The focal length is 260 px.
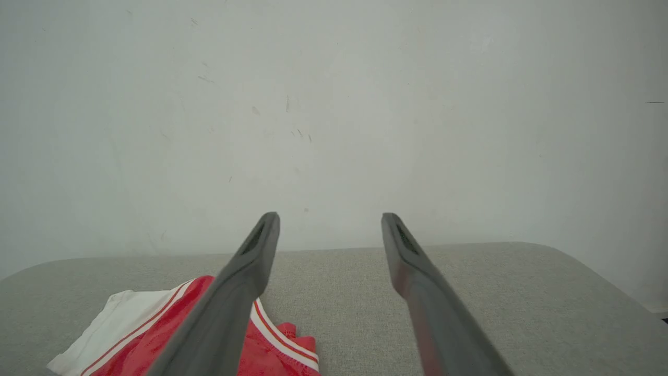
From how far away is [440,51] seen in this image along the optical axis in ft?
1.402

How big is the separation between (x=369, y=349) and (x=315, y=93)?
39.9cm

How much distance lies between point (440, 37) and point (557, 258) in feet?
1.326

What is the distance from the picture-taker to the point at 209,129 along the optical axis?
1.650 ft

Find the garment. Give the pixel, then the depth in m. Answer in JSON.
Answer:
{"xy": [152, 335], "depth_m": 0.267}

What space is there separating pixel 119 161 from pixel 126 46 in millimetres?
232

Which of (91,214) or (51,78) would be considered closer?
(51,78)

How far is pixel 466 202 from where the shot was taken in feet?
1.705

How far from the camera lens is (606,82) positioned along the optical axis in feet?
1.384

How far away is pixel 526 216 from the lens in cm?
52.0

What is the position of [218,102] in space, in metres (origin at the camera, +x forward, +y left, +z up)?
(0.483, 0.212, 0.162)

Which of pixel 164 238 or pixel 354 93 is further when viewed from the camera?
pixel 164 238

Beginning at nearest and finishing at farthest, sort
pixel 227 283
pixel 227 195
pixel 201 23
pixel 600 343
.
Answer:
1. pixel 227 283
2. pixel 600 343
3. pixel 201 23
4. pixel 227 195

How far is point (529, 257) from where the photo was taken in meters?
0.406

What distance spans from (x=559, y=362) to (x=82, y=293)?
62.0cm

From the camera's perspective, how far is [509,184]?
500 mm

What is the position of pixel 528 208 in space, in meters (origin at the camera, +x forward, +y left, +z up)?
(0.513, -0.398, -0.039)

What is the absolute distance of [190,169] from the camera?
536 millimetres
